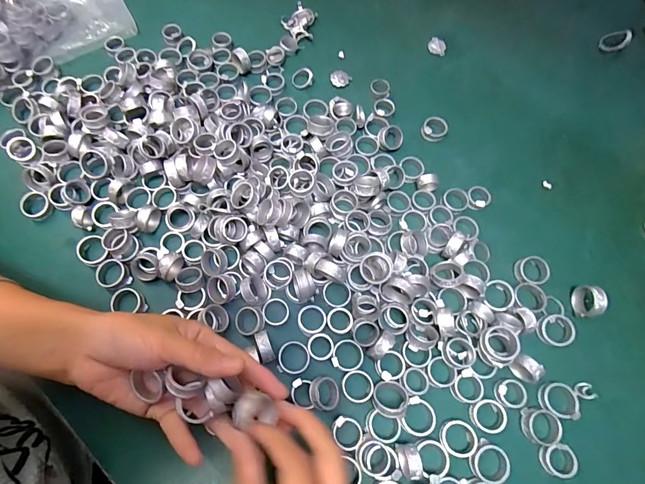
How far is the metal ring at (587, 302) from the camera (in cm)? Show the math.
Opposite edges: (570, 302), (608, 302)
Actual size: about 3.4 cm
Size in pixels = 608 - 570 = 38 px
Focal length: about 360 px
Depth = focal length * actual size / size in pixels = 360 * 3.4 / 38 = 32.2 cm
